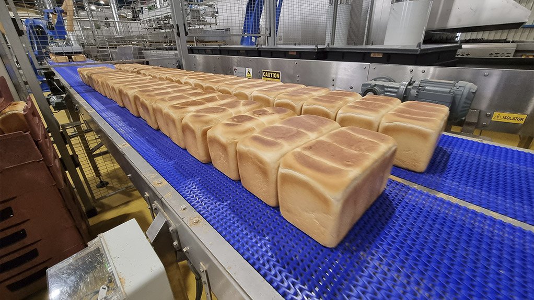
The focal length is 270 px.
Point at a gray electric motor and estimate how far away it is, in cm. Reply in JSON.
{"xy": [427, 93], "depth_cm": 74.5}
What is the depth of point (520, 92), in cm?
77.4
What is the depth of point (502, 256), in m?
0.386
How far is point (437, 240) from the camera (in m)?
0.410
